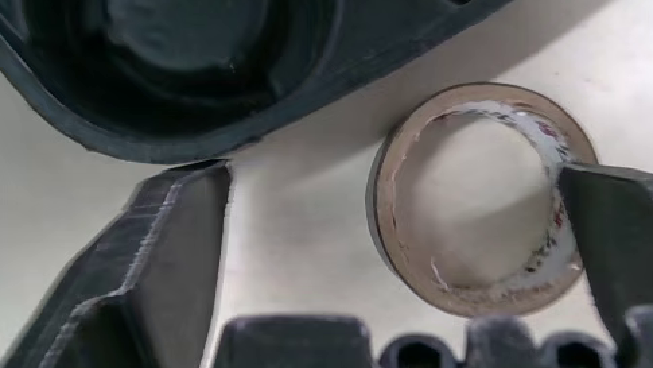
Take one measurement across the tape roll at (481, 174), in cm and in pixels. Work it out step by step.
Real size ≈ 4.8 cm
Endpoints: (463, 316), (494, 83)
Size in the image = √((494 - 463)² + (316 - 83)²) = 235 px
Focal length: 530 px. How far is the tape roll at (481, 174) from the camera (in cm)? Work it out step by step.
Distance from the camera = focal length · real size / size in the image = 530 · 4.8 / 235 = 10.8 cm
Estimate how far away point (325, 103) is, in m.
0.091
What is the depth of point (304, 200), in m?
0.117
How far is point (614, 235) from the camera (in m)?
0.088
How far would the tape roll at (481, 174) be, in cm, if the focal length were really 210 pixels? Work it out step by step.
Distance from the camera = focal length · real size / size in the image = 210 · 4.8 / 235 = 4.3 cm
